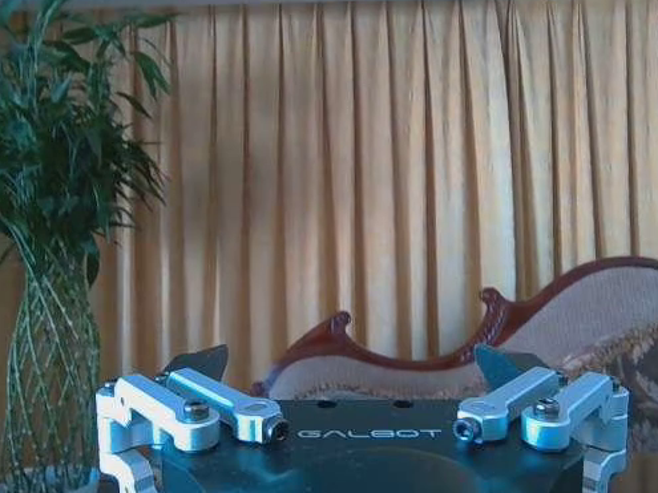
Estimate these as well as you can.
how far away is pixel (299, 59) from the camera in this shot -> 251.8 cm
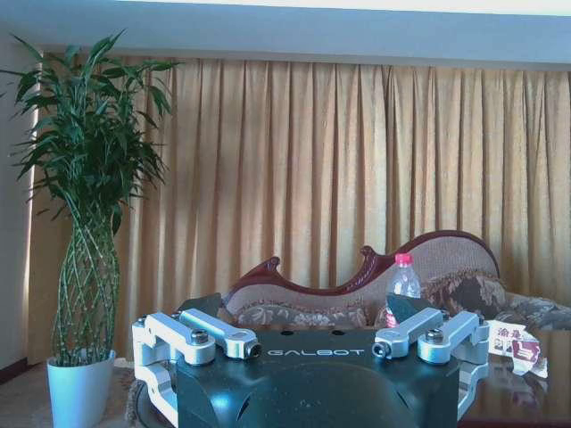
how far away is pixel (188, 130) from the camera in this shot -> 263.4 cm
